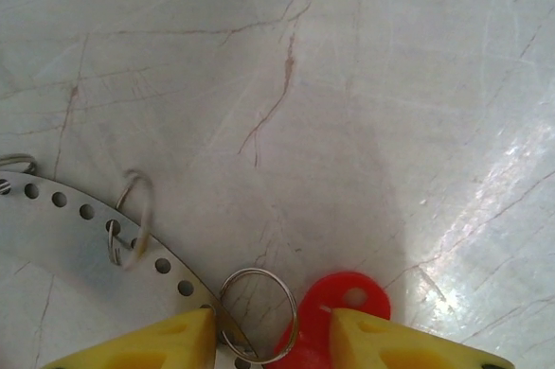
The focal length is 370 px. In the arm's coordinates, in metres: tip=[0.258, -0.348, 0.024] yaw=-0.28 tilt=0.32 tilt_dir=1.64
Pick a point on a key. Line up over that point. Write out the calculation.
Key: at (329, 293)
Where the gripper would land: (273, 318)
Error right in the picture ≈ 0.014 m
Error up in the picture ≈ 0.008 m
Picture right, in the arm's axes = (cos(yaw), sin(yaw)) = (cos(-0.28), sin(-0.28)) = (0.961, -0.276)
Picture up, in the arm's axes = (-sin(yaw), cos(yaw)) = (0.276, 0.961)
Move = error right × picture right + error up × picture up = 0.014 × (0.961, -0.276) + 0.008 × (0.276, 0.961) = (0.016, 0.004) m
Target = tip + move = (0.258, -0.348) + (0.016, 0.004) = (0.274, -0.344) m
Length of the move = √(0.016² + 0.004²) = 0.016 m
Lined up already (within 0.02 m)? 0.016 < 0.02, so yes
